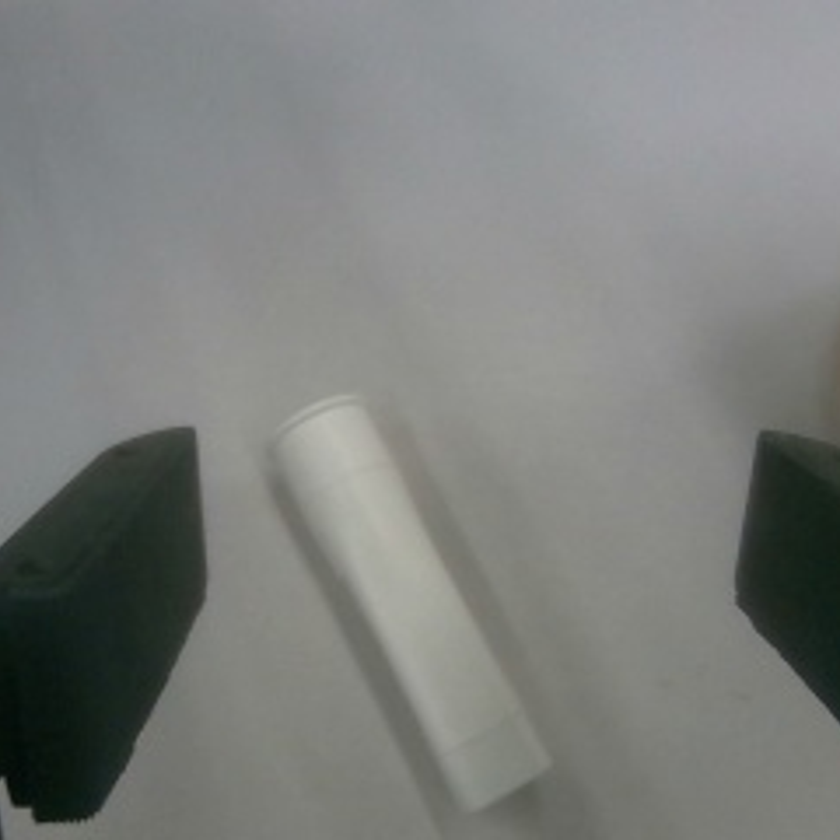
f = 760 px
Q: Could you tell me how long the smooth white cylindrical tube at (x=407, y=596) is in the real world?
A: about 3.5 inches
Q: How wide do my fingers need to spread to hold the smooth white cylindrical tube at (x=407, y=596)?
A: about 0.7 inches
Q: At what distance from the camera does the smooth white cylindrical tube at (x=407, y=596) appear?
A: about 6.2 inches
